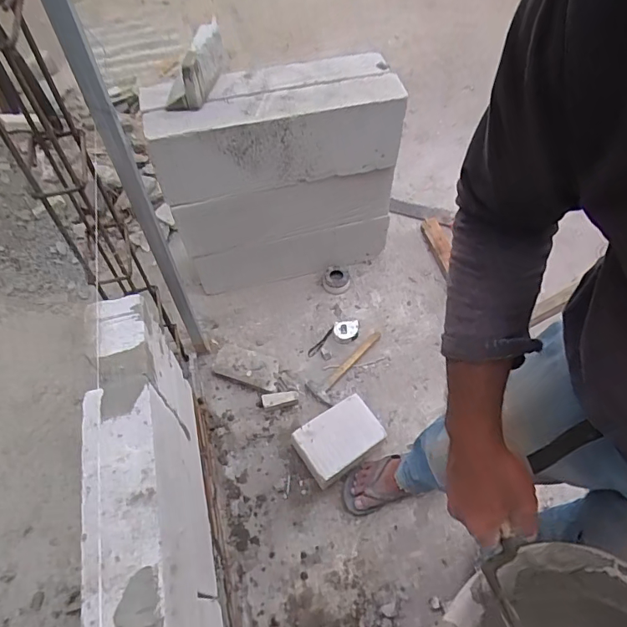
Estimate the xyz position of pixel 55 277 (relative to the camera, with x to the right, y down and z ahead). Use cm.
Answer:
(-85.3, -12.0, 157.4)

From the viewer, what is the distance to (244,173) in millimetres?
1149

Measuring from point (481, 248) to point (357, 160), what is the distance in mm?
850

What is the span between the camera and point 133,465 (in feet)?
2.171

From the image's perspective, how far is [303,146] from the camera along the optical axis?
3.690ft

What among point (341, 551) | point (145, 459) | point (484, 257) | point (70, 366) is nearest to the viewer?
point (484, 257)

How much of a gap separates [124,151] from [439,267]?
1059 mm

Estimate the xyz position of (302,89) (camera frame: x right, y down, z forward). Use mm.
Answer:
(-26, -514, 1093)

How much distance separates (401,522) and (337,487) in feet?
0.571

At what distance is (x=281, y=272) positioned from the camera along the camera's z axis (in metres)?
1.507

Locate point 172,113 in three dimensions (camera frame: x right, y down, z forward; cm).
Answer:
(-31.4, -44.6, 106.1)

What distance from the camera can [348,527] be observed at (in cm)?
115.1

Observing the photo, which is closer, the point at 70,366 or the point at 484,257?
the point at 484,257

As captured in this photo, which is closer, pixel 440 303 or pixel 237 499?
pixel 237 499

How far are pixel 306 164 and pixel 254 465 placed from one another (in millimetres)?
779

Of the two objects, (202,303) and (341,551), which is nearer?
(341,551)

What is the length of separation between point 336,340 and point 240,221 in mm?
440

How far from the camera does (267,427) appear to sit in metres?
1.295

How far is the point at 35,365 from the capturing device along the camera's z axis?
4.675 ft

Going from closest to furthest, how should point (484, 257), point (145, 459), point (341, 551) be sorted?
point (484, 257) → point (145, 459) → point (341, 551)

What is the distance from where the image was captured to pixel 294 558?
1120mm

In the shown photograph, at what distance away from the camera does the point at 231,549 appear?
3.689 feet

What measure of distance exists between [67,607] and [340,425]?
0.749m
